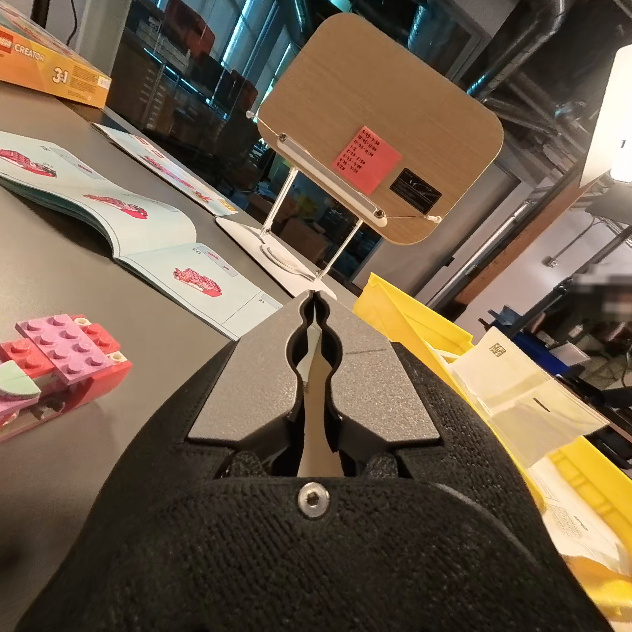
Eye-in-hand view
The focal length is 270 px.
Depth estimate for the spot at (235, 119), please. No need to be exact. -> I'd say 150 inches.
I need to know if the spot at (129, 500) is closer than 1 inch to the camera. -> no
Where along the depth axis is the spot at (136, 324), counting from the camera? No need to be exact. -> It's 7 inches away.
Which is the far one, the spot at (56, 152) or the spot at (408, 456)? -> The spot at (56, 152), I'd say.
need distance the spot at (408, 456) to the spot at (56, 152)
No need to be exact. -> My estimate is 18 inches.
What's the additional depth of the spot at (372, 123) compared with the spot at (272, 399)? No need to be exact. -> The spot at (372, 123) is farther by 13 inches.
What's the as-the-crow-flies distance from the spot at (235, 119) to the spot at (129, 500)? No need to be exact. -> They're about 191 inches apart.
